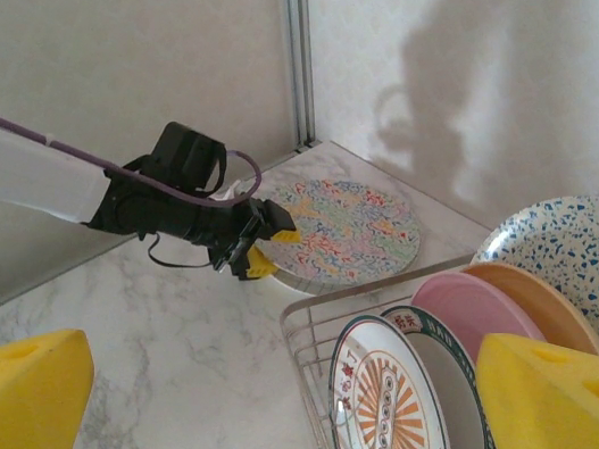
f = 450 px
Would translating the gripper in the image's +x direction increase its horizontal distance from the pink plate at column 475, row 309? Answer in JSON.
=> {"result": false}
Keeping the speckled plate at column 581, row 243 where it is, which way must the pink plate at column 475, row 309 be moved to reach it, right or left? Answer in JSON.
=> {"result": "right"}
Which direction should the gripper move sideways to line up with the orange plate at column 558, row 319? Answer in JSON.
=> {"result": "right"}
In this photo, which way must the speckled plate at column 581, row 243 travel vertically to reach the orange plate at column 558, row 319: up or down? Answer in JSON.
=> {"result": "down"}
